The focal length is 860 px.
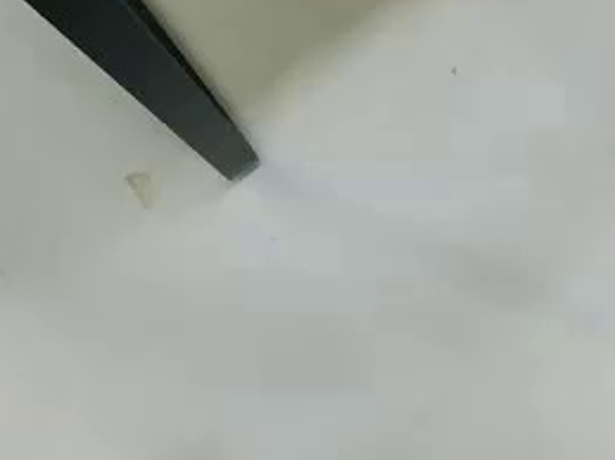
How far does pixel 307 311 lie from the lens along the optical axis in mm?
244

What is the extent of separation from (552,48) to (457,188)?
5.2 cm

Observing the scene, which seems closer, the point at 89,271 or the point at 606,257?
the point at 606,257

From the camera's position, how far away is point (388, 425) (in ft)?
0.78

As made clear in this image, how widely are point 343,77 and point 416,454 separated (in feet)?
0.37

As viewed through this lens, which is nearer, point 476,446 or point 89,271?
point 476,446

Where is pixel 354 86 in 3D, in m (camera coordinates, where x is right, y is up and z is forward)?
(0.014, 0.042, 0.253)

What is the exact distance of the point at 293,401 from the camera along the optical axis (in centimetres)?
24.1

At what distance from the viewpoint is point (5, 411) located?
0.25 meters

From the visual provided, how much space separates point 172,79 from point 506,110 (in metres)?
0.11

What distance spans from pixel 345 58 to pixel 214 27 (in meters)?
0.04

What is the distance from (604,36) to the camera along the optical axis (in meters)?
0.24

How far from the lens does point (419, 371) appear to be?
0.779 ft

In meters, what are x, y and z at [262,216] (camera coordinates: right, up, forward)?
(-0.013, 0.004, 0.251)

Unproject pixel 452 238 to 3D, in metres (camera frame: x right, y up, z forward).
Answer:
(0.041, -0.002, 0.242)

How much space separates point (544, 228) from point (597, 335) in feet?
0.11

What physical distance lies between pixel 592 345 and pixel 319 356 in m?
0.08

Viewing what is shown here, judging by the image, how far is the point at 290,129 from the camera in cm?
25.4

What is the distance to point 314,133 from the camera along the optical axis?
25.2cm

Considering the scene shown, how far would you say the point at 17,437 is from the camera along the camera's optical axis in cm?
25.1
